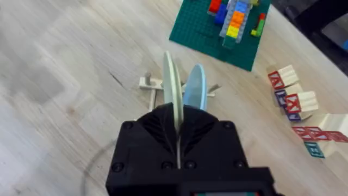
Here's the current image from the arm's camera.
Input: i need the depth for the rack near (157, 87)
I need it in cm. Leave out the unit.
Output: 32.4
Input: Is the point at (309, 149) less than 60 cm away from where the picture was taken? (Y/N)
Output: Y
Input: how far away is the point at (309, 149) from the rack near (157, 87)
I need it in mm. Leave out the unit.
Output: 292
